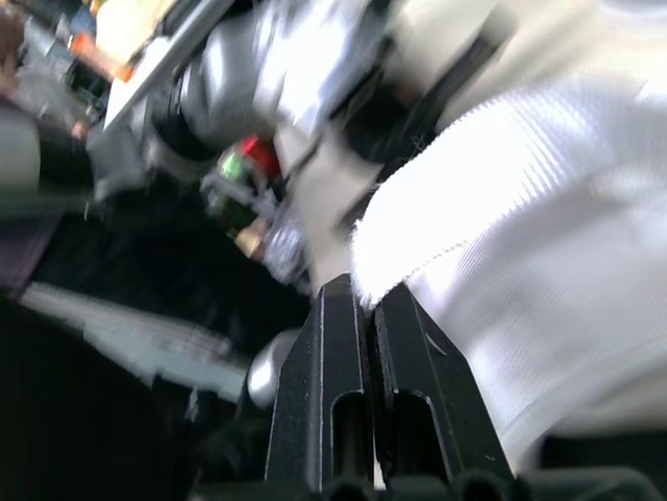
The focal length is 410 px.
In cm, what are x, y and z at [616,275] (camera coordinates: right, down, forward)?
(9.2, 0.7, 13.1)

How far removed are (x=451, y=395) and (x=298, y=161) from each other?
32.0cm

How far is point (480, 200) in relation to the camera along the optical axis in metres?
0.066

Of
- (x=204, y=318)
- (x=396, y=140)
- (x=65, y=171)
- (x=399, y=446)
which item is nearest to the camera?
(x=399, y=446)

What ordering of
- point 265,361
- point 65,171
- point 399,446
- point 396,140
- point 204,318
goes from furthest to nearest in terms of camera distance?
point 204,318, point 265,361, point 65,171, point 396,140, point 399,446

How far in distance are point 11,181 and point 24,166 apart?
0.039ft

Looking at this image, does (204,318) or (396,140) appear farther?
(204,318)

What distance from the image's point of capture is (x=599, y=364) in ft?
0.420

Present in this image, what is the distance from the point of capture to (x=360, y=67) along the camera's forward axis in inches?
7.90

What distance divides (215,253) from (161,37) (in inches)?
22.78

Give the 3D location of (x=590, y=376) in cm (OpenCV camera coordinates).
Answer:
(8.1, 3.9, 12.8)

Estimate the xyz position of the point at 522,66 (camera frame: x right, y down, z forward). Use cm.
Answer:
(12.1, -12.1, 26.0)

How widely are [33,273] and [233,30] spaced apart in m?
0.575

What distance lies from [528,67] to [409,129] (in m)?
0.109

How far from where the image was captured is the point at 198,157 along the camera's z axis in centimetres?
31.5

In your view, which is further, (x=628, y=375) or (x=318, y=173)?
(x=318, y=173)

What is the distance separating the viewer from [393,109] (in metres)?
0.215

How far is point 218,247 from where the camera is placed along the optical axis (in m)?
0.887

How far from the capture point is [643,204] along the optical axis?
0.136 metres

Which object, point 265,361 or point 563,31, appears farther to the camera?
point 265,361

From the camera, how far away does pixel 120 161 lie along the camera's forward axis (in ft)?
0.987

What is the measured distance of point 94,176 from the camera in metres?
0.290

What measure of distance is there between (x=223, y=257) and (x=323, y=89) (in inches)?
28.70
